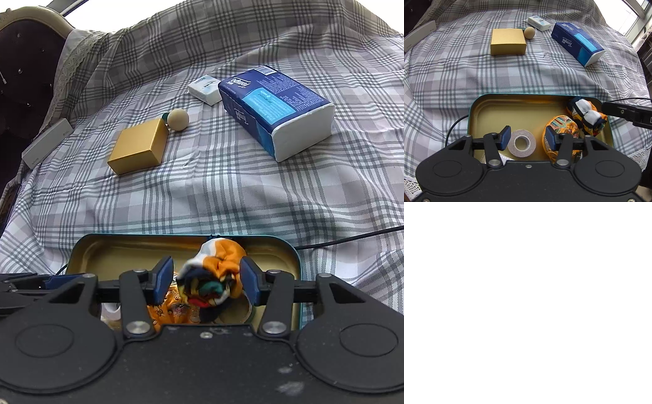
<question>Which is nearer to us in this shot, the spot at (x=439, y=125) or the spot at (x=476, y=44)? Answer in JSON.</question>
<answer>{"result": "spot at (x=439, y=125)"}</answer>
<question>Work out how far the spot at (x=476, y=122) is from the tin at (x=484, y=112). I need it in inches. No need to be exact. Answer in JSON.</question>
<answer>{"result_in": 1}</answer>
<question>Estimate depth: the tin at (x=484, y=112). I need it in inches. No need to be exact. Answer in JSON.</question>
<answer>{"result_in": 8}</answer>
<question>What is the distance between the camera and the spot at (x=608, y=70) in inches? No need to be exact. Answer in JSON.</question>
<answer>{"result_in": 13}</answer>
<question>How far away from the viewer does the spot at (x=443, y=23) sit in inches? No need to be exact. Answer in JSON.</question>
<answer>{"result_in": 13}</answer>
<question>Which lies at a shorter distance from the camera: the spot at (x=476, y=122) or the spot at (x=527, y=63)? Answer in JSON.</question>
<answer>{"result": "spot at (x=476, y=122)"}</answer>
